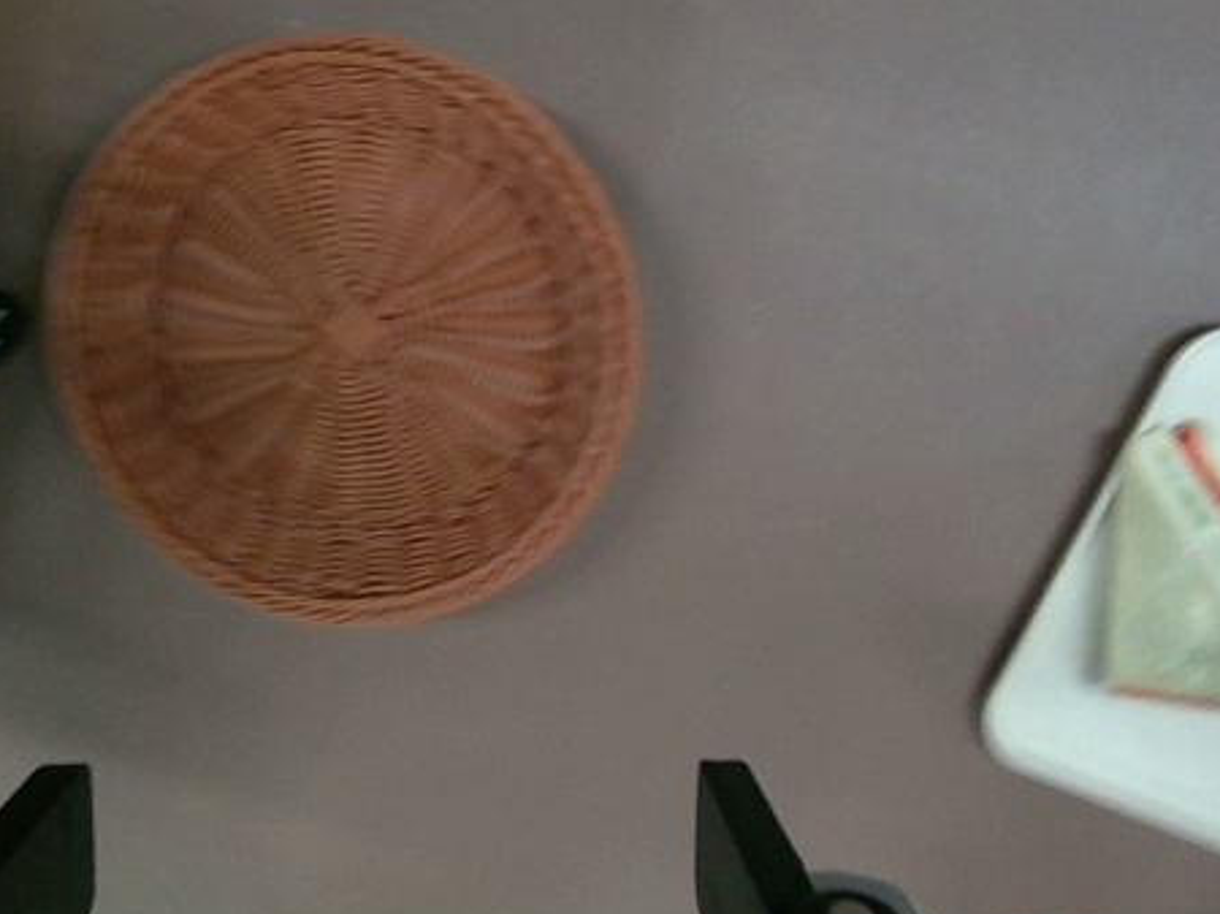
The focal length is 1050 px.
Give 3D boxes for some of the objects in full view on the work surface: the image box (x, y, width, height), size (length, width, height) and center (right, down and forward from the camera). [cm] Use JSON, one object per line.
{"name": "round brown wicker basket", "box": [49, 35, 594, 589], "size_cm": [28.7, 28.4, 5.4], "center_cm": [-13.3, -6.2, 53.1]}

